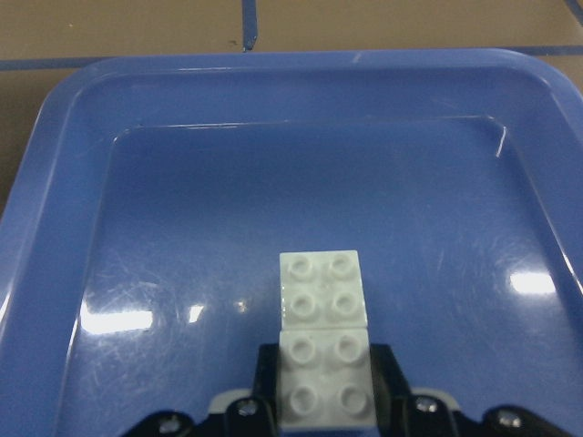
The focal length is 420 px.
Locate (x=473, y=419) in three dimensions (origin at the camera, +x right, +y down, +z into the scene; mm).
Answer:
(44, 51, 105)

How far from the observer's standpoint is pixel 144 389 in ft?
0.527

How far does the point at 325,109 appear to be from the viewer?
0.235m

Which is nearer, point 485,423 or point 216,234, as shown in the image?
point 485,423

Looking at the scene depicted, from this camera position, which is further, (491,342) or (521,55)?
(521,55)

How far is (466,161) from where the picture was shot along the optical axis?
226mm

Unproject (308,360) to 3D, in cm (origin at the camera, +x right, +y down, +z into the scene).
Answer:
(0.4, 4.9, 14.3)

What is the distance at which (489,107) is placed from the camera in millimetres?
238

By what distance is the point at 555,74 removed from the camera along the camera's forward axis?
0.220 meters

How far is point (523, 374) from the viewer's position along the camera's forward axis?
0.167m

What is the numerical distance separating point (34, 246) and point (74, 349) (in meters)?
0.044

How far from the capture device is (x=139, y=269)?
18.8 centimetres

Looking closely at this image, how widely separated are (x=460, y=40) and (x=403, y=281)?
0.191 meters

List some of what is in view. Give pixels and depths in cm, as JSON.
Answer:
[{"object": "tray", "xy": [272, 65], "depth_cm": 21.8}]

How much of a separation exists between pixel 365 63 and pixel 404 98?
31 millimetres

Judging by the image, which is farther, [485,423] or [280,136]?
[280,136]

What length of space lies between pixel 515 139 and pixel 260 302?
0.165 metres

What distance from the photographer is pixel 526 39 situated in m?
0.290
